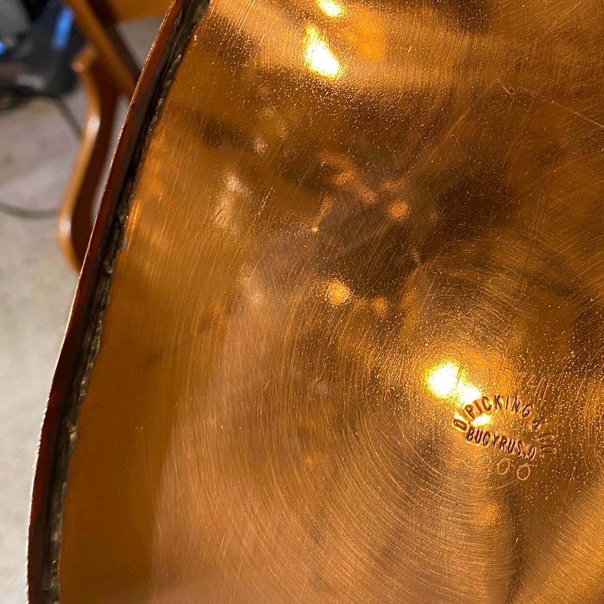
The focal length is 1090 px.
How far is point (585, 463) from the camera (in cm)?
90.7
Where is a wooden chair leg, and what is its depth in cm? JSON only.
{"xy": [88, 155], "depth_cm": 172.0}
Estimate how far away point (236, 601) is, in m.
0.947
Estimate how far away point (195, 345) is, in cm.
97.1
